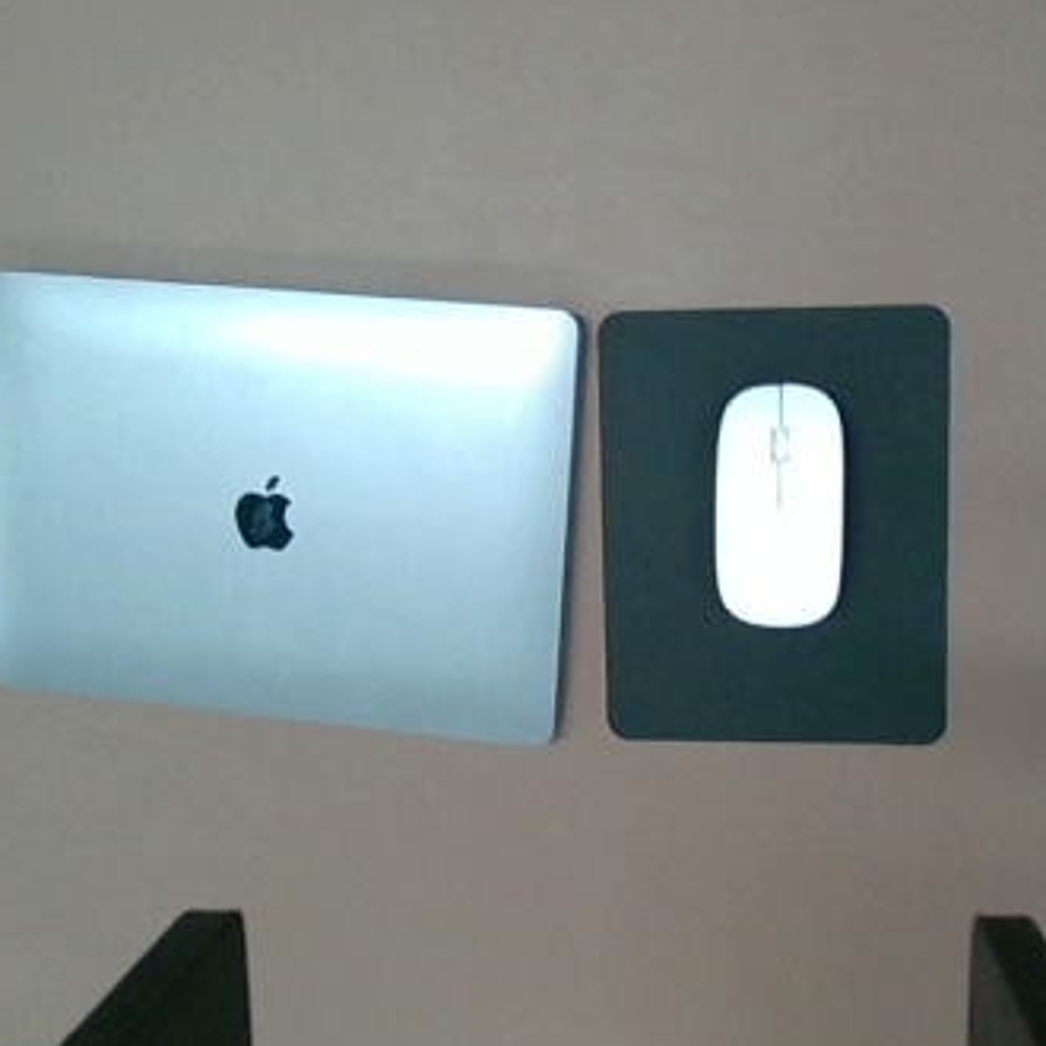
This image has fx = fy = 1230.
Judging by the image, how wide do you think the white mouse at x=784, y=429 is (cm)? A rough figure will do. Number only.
6
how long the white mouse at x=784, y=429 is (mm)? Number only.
113
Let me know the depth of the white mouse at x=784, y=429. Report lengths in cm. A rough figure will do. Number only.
57
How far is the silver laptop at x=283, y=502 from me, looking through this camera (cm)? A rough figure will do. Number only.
60
